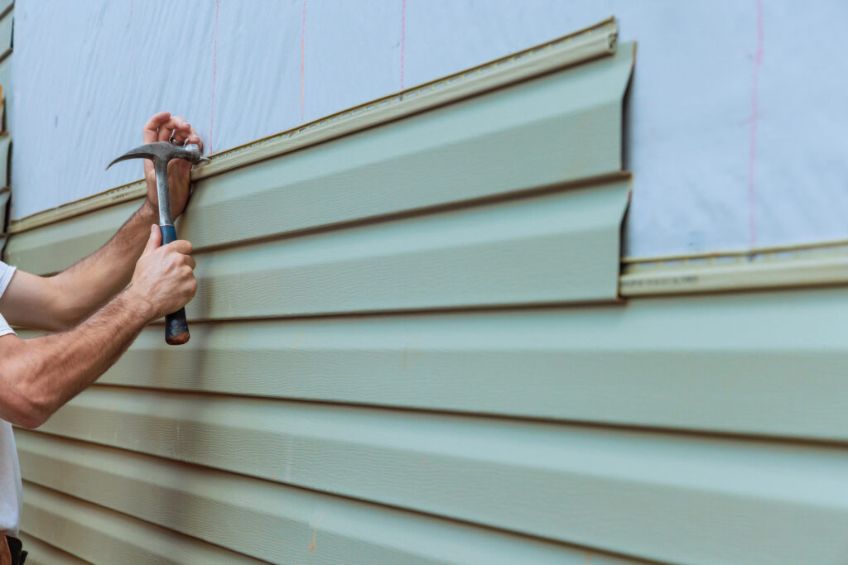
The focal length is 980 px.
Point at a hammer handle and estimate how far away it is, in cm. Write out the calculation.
Pixel: (179, 316)
Opposite edges: (167, 225), (177, 345)
Size in pixels = √((177 − 167)² + (345 − 225)²) = 120 px
Physical size ≈ 19.1 cm
Distance from the camera = focal length × physical size / size in pixels = 980 × 19.1 / 120 = 156.0 cm
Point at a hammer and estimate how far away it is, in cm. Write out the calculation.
Pixel: (166, 217)
Opposite edges: (161, 141), (177, 345)
Size in pixels = √((177 − 161)² + (345 − 141)²) = 205 px
Physical size ≈ 33.2 cm
Distance from the camera = focal length × physical size / size in pixels = 980 × 33.2 / 205 = 158.7 cm
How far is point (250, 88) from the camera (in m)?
1.598
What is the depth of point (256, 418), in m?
1.516
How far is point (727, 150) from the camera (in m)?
1.047
